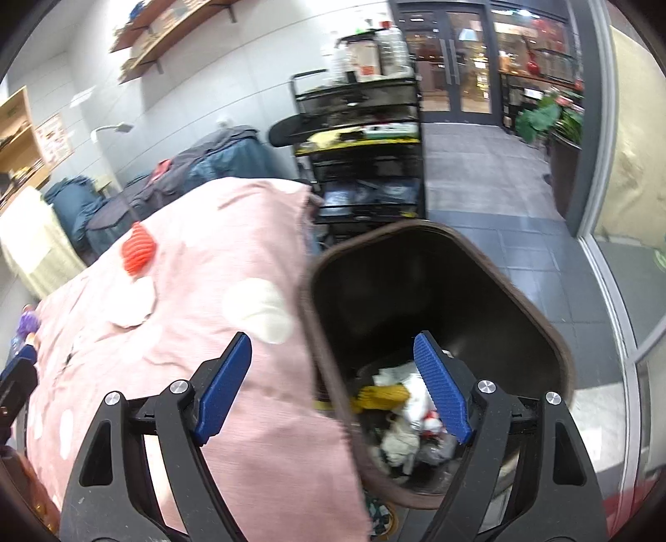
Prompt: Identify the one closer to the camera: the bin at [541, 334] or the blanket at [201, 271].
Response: The bin

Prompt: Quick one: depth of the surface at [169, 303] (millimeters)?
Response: Around 293 mm

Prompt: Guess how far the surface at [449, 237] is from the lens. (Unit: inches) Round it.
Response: Around 12 in

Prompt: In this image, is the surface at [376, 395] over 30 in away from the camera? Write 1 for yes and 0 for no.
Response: 0

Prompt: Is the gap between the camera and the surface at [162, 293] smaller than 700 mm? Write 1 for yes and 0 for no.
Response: 1

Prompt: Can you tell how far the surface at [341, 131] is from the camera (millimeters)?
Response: Around 610 mm

